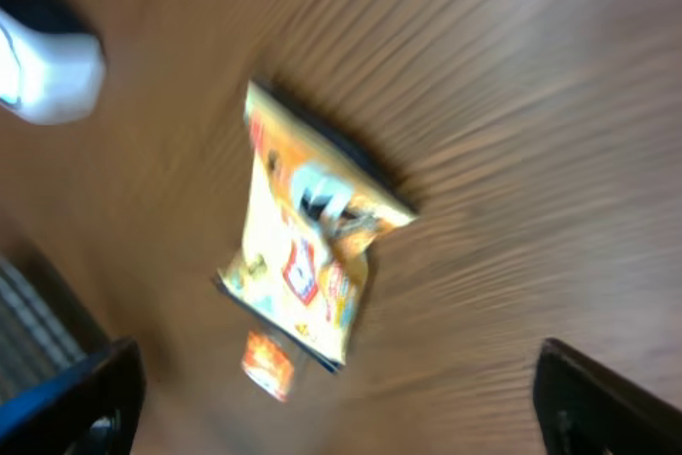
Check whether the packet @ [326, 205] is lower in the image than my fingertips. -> No.
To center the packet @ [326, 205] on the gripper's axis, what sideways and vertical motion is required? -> Left by 1 cm and down by 7 cm.
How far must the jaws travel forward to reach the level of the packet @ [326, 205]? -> Roughly 22 cm.
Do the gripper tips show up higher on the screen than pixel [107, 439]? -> Yes.
